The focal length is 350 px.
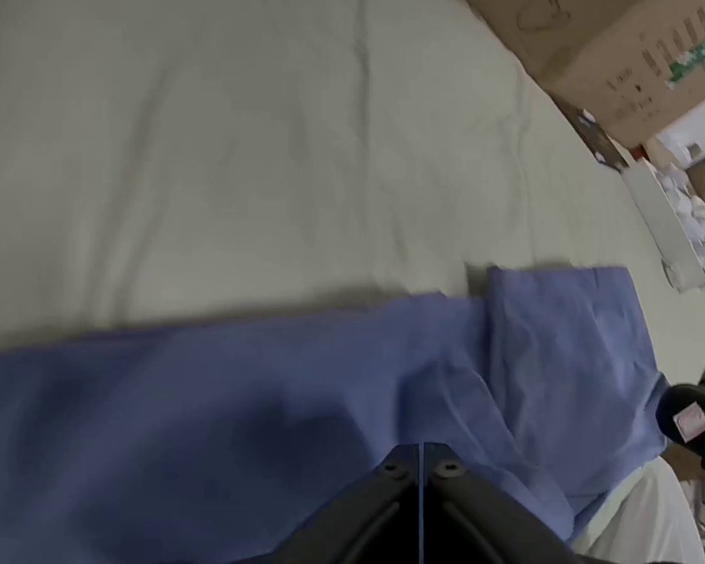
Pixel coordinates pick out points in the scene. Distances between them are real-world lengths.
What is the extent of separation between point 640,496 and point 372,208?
0.333 m

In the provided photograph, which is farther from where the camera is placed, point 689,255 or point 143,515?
point 689,255

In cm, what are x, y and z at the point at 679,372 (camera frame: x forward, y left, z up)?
(32.8, -43.8, -12.2)

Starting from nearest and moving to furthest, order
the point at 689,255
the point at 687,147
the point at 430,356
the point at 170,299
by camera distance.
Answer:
1. the point at 170,299
2. the point at 430,356
3. the point at 689,255
4. the point at 687,147

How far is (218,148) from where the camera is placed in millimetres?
184

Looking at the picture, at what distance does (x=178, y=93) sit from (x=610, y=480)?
1.207 feet

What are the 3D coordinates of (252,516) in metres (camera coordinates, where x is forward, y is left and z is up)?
(0.109, 0.040, -0.084)

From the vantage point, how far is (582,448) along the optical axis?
16.5 cm

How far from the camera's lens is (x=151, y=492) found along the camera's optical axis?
9.9 cm

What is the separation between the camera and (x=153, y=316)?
135 mm

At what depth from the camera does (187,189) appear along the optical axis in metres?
0.166

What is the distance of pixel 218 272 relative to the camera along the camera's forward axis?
155mm

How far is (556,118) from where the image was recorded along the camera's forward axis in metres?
0.483

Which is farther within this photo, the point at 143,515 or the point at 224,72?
the point at 224,72

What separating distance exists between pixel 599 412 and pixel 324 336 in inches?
6.98

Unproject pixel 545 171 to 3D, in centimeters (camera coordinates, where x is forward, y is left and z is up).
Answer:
(35.3, -21.6, 13.1)

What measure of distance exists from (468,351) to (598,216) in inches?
13.59

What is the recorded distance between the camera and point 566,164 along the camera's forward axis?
15.79 inches

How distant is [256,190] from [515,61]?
0.617m

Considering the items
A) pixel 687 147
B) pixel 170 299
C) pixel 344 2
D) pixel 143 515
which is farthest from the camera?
pixel 687 147

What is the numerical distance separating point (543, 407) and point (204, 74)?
0.979 ft

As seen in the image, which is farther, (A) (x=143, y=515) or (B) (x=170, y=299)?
(B) (x=170, y=299)

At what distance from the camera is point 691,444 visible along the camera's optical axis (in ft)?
0.391
